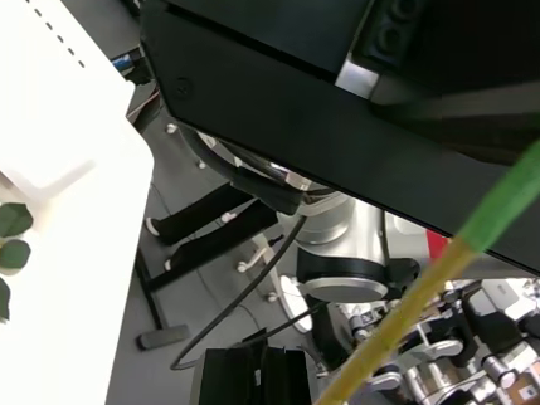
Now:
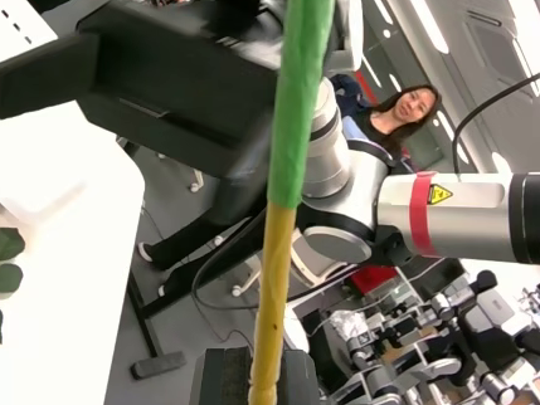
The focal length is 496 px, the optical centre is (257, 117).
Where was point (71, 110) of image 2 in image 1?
[80, 85]
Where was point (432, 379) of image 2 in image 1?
[433, 359]
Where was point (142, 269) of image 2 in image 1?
[149, 243]
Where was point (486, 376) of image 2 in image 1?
[487, 359]
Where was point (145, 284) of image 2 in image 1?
[152, 258]
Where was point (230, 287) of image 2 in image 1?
[236, 263]
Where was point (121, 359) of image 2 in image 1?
[127, 332]
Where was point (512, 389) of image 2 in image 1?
[513, 372]
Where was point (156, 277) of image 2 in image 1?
[163, 251]
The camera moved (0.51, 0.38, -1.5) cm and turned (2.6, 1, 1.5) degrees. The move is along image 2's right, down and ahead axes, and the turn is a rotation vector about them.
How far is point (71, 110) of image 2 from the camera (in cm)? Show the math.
In image 1: (80, 85)
Lens distortion: small
Corrected for the turn = (80, 85) rotated by (-2.6, -1, -1.5) degrees = (70, 112)
Disparity in y = 112 − 110 = 2 px, too small to triangulate
Depth by eye ≈ 81.5 cm
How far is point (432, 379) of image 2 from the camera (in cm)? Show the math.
In image 1: (433, 359)
Lens distortion: small
Corrected for the turn = (433, 359) rotated by (-2.6, -1, -1.5) degrees = (434, 381)
Disparity in x = 434 − 432 = 2 px, too small to triangulate
Depth by eye ≈ 234.3 cm
